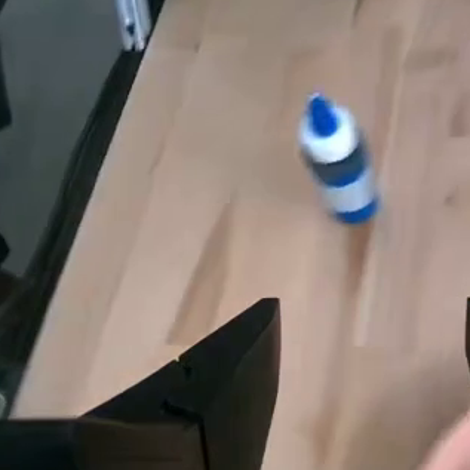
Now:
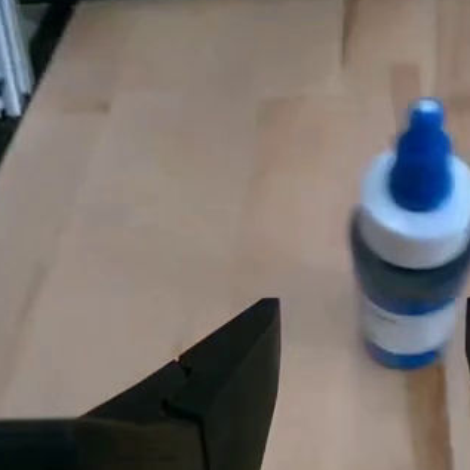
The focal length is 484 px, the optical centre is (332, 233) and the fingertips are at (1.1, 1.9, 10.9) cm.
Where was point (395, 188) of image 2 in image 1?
[314, 127]
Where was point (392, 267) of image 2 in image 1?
[322, 164]
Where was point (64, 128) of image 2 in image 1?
[170, 61]
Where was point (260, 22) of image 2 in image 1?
out of view
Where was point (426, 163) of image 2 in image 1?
[323, 120]
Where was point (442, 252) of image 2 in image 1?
[340, 154]
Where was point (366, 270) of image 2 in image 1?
[311, 163]
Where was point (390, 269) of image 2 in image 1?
[319, 163]
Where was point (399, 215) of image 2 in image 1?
[317, 139]
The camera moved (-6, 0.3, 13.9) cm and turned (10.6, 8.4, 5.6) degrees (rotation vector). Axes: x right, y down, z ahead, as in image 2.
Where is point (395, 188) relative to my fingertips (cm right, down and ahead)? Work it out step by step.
Match in image 1: (314, 127)
Lens distortion: small
Corrected for the turn = (314, 127) rotated by (-10.6, -8.4, -5.6) degrees = (237, 223)
Shift in x = 237 − 395 = -158 px
Pixels from centre = 237 − 332 = -95 px
Depth = (focal length × move right − pixels from centre × move ahead) ÷ shift = (484 × (-6) − (-95) × 13.9) ÷ (-158) = (-2904 − (-1320.5)) ÷ (-158) = -1583.5 ÷ (-158) = 10.0 cm
Right of the camera = (x − centre x) × depth ÷ focal length = (395 − 332) × 10.0 ÷ 484 = 1.3 cm
Down from the camera = (y − centre y) × depth ÷ focal length = (188 − 233) × 10.0 ÷ 484 = -0.9 cm
From the fingertips = (right, down, depth) − fingertips = (1.3, -0.9, 10.0) − (1.1, 1.9, 10.9) = (0.2, -2.8, -0.9) cm
Between the fingers? no
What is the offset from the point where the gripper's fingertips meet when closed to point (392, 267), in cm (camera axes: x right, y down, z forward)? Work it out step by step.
Match in image 1: (322, 164)
Lens distortion: small
Corrected for the turn = (322, 164) rotated by (-10.6, -8.4, -5.6) degrees = (248, 259)
Shift in x = 248 − 392 = -144 px
Pixels from centre = 248 − 332 = -84 px
Depth = (focal length × move right − pixels from centre × move ahead) ÷ shift = (484 × (-6) − (-84) × 13.9) ÷ (-144) = (-2904 − (-1167.6)) ÷ (-144) = -1736.4 ÷ (-144) = 12.1 cm
Right of the camera = (x − centre x) × depth ÷ focal length = (392 − 332) × 12.1 ÷ 484 = 1.5 cm
Down from the camera = (y − centre y) × depth ÷ focal length = (267 − 233) × 12.1 ÷ 484 = 0.8 cm
From the fingertips = (right, down, depth) − fingertips = (1.5, 0.8, 12.1) − (1.1, 1.9, 10.9) = (0.4, -1.1, 1.2) cm
Between the fingers? maybe
